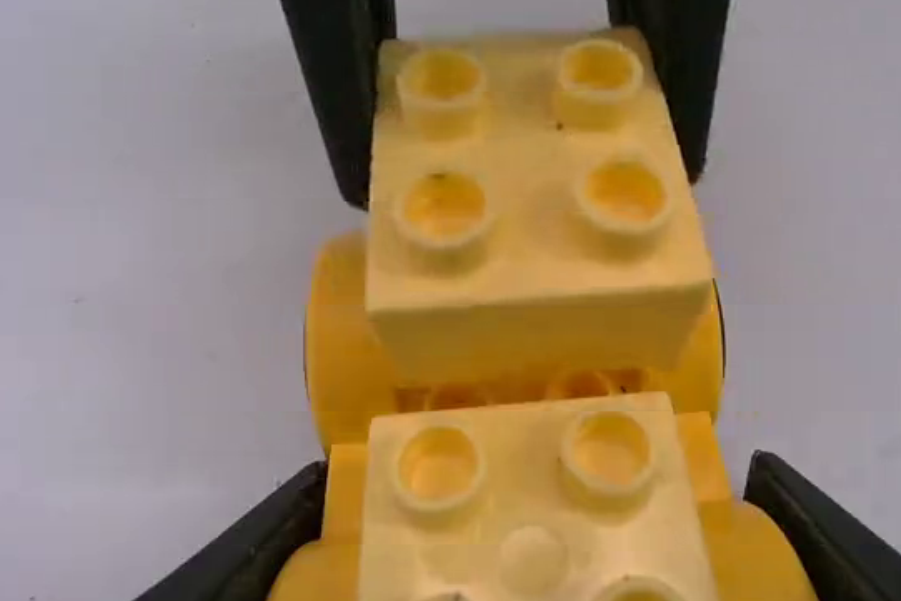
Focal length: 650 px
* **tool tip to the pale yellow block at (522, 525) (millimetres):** 35
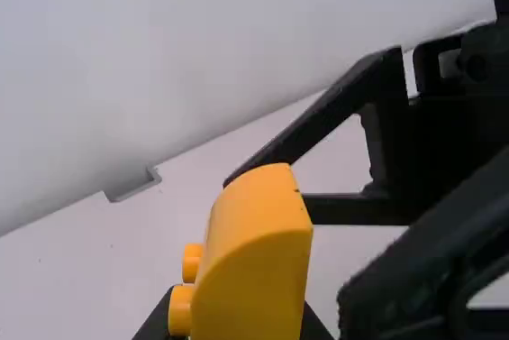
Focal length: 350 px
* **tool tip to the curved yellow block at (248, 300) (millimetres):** 34
